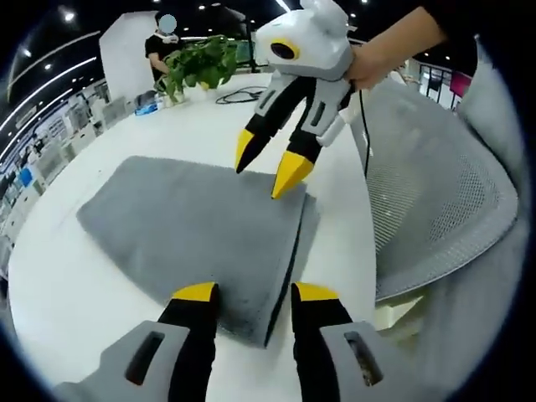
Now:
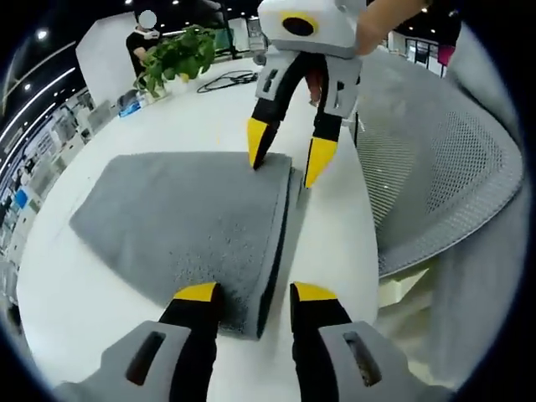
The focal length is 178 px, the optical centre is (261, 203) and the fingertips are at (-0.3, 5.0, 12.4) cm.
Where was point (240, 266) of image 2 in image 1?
[251, 277]
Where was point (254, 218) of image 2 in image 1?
[266, 235]
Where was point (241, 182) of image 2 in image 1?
[258, 202]
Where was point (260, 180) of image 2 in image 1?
[276, 202]
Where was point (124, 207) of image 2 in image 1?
[135, 208]
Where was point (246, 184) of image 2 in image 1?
[263, 204]
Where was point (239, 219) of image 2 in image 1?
[255, 235]
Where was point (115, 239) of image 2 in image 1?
[124, 238]
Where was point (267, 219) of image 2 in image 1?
[280, 238]
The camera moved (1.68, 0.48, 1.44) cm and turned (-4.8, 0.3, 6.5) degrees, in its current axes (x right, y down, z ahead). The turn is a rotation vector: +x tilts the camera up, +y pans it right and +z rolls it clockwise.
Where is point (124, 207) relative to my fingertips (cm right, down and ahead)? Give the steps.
Same point in image 1: (135, 208)
Lens distortion: too large to triangulate
Depth by eye ~ 17.9 cm
Right of the camera ~ -17.7 cm
Down from the camera ~ 0.5 cm
Offset = (right, down, depth) - fingertips = (-17.7, 0.5, 17.9) - (-0.3, 5.0, 12.4) = (-17.4, -4.5, 5.5) cm
Would closing now pinch that exact spot? no
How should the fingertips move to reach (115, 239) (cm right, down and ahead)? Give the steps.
Same point in image 1: (124, 238)
Lens distortion: too large to triangulate
Depth by eye ~ 15.3 cm
Right of the camera ~ -17.3 cm
Down from the camera ~ 4.3 cm
Offset = (right, down, depth) - fingertips = (-17.3, 4.3, 15.3) - (-0.3, 5.0, 12.4) = (-17.0, -0.7, 2.9) cm
Would closing now pinch that exact spot? no
